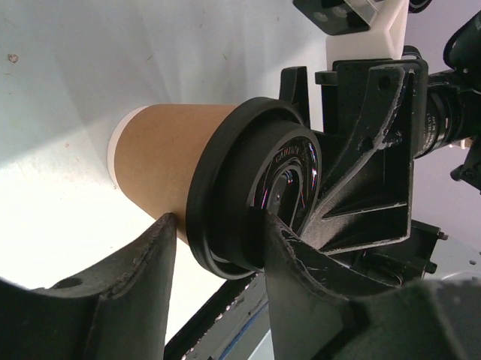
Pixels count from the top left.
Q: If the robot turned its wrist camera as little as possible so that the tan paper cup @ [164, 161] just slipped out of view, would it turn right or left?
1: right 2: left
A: 1
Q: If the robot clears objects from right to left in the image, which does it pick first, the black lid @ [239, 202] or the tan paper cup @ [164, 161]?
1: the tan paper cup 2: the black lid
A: 2
